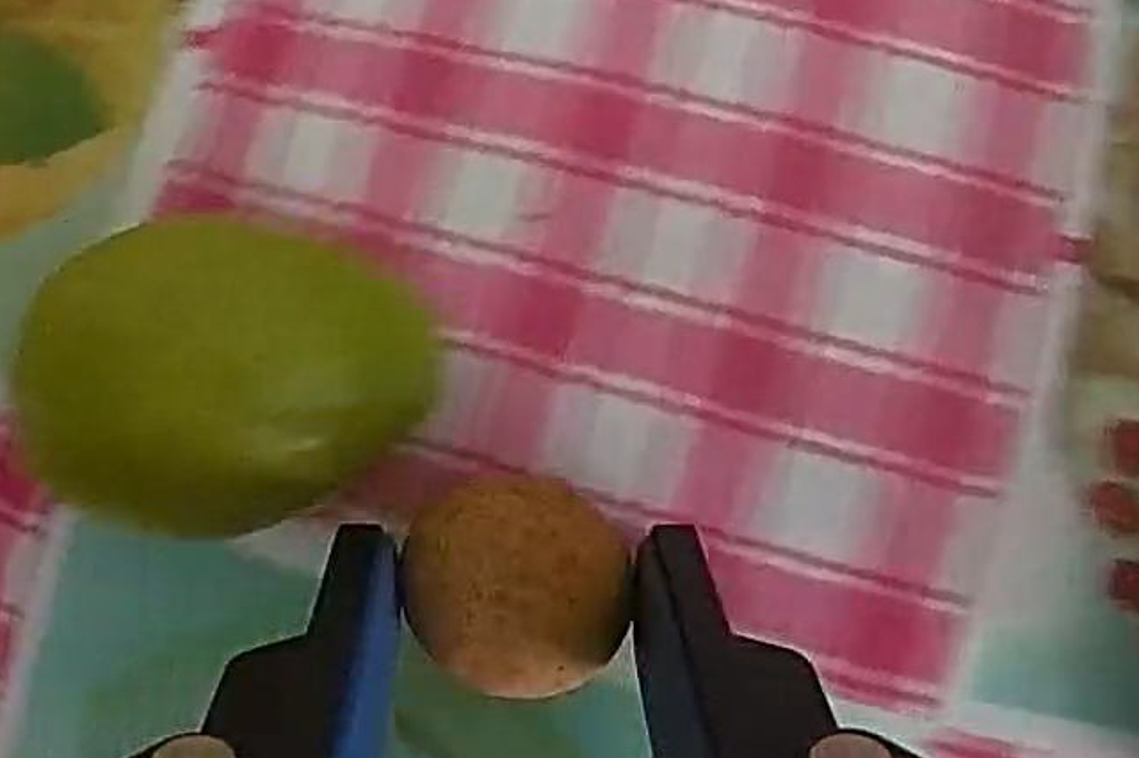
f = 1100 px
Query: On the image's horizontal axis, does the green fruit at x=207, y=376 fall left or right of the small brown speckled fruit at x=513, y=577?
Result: left
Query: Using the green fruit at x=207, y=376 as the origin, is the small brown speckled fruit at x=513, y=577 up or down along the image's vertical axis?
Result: down
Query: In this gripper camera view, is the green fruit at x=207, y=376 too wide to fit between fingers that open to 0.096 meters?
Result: No.
